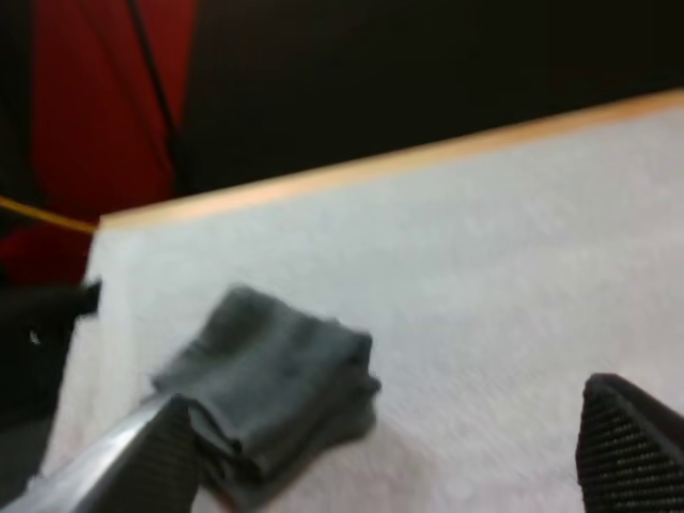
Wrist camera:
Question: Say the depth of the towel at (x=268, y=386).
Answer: 0.52 meters

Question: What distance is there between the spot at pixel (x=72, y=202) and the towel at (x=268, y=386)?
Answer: 1.08 meters

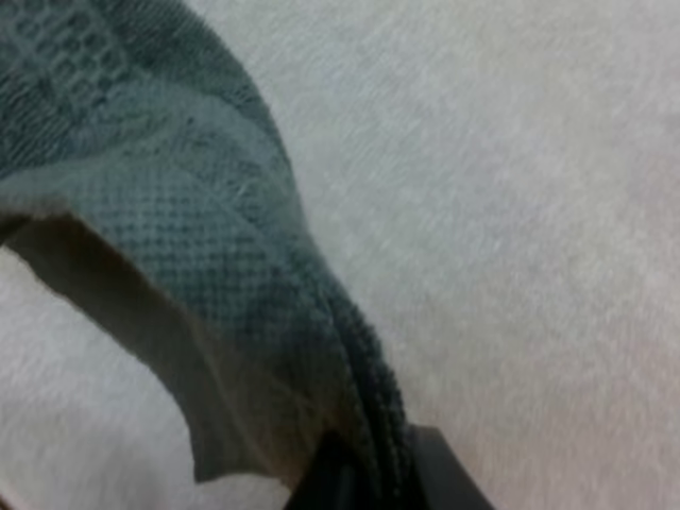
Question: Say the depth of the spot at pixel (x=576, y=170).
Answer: 0.47 meters

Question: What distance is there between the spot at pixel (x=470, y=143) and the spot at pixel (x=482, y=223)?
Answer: 0.06 meters

